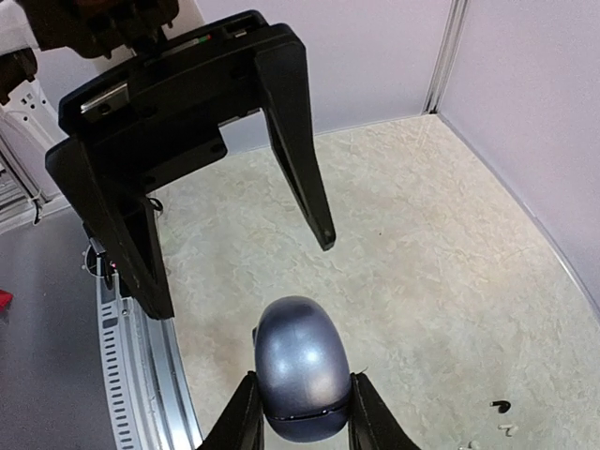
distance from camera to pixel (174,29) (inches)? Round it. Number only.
5

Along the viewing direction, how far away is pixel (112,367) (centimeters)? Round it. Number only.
38

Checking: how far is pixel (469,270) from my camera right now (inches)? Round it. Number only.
19

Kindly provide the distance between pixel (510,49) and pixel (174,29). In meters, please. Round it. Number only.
0.68

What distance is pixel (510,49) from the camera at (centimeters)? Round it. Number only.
50

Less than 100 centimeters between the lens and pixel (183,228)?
Yep

